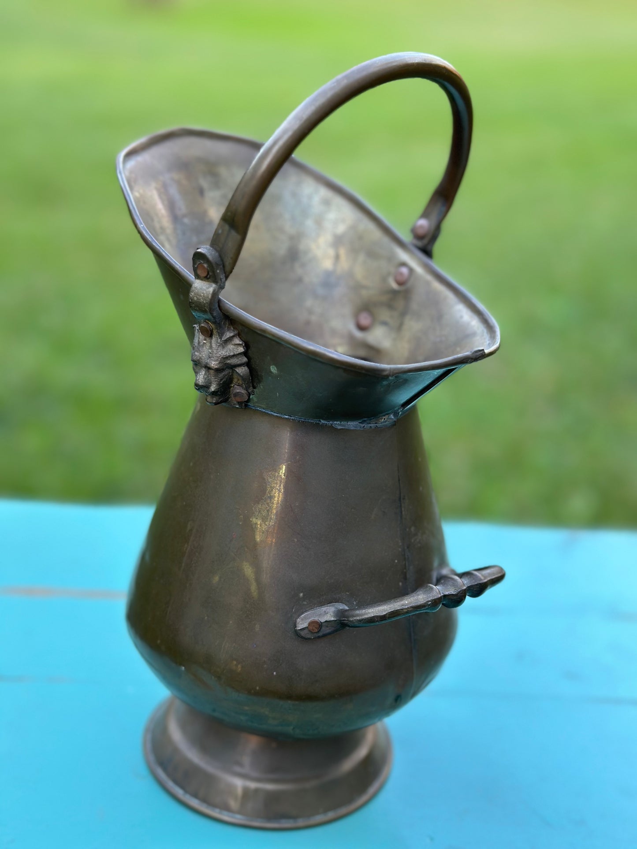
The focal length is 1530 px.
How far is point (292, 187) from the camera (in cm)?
85.4
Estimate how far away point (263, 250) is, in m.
0.851
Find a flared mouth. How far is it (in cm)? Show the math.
Location: (304, 261)
Edges: (121, 155), (487, 356)
Apparent size = √((487 - 121)² + (356 - 155)²) = 418 px
Real size ≈ 22.9 cm
Distance = focal length · real size / apparent size = 1530 · 22.9 / 418 = 83.8 cm
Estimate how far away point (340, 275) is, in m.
0.853
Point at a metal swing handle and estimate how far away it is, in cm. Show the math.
Location: (324, 109)
Edges: (194, 256), (466, 88)
Apparent size = √((466 - 194)² + (256 - 88)²) = 320 px
Real size ≈ 14.2 cm
Distance = focal length · real size / apparent size = 1530 · 14.2 / 320 = 67.9 cm
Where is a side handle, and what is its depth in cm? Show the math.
Location: (402, 605)
Edges: (296, 631), (504, 576)
Apparent size = √((504 - 296)² + (631 - 576)²) = 215 px
Real size ≈ 10.3 cm
Distance = focal length · real size / apparent size = 1530 · 10.3 / 215 = 73.3 cm
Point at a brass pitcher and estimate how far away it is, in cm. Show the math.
Location: (296, 464)
Edges: (284, 826), (319, 89)
Apparent size = √((319 - 284)² + (826 - 89)²) = 738 px
Real size ≈ 36.7 cm
Distance = focal length · real size / apparent size = 1530 · 36.7 / 738 = 76.1 cm
